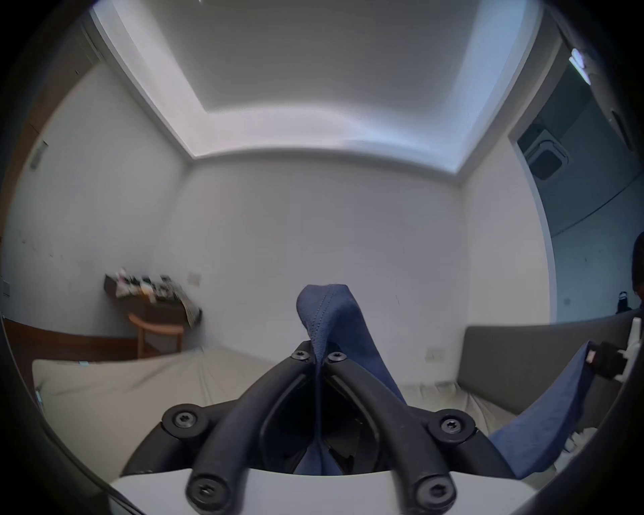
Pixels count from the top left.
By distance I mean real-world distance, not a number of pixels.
> Between the point at (283, 298) and the point at (242, 227), what's the distance?
It comes to 82 cm.
> Between the point at (159, 264) and the point at (411, 295), what's the distance?
It comes to 261 cm.
> Between the point at (261, 228) and the point at (456, 113), what's the distance?
It comes to 214 cm.
> Measure how much further back the point at (261, 228) is relative to the point at (411, 295).
Just about 33 cm.
> Which lies at the greater depth: the point at (242, 227) or the point at (283, 298)?
The point at (242, 227) is the more distant one.
